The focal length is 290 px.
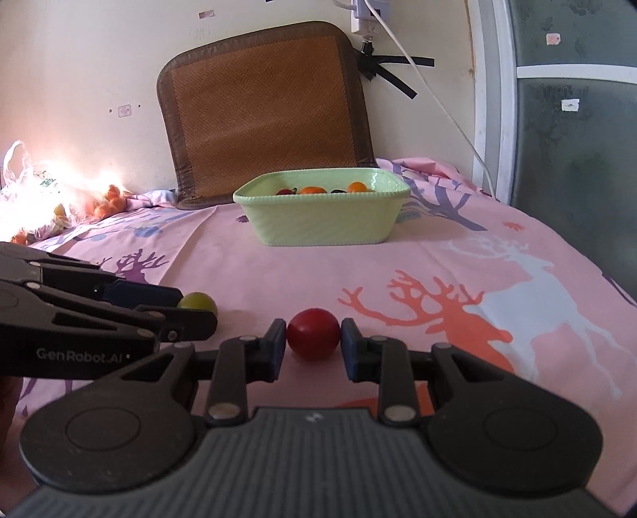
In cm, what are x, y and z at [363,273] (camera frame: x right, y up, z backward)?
(4.2, -1.5, -23.5)

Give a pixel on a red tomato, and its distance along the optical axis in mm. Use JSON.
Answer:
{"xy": [313, 334], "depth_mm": 130}

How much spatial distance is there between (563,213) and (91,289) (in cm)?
59.5

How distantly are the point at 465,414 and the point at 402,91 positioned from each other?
59.7cm

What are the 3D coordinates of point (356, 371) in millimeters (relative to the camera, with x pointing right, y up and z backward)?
(16, -40, -96)

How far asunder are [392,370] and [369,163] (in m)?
0.518

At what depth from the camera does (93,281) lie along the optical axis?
142mm

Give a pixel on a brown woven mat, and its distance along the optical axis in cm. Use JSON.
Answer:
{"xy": [263, 116], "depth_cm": 50.0}

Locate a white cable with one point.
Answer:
(434, 95)

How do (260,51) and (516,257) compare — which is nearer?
(516,257)

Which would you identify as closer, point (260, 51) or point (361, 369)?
point (361, 369)

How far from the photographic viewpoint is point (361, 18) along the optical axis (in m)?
0.395

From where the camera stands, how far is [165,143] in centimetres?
52.1

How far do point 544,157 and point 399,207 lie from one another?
14.18 inches

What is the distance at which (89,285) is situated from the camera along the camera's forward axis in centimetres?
14.0

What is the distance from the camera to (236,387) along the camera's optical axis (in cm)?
6.6

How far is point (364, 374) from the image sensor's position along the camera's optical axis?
0.096 meters

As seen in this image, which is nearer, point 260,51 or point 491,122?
point 260,51

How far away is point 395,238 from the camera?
290 mm

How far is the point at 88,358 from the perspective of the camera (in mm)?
75
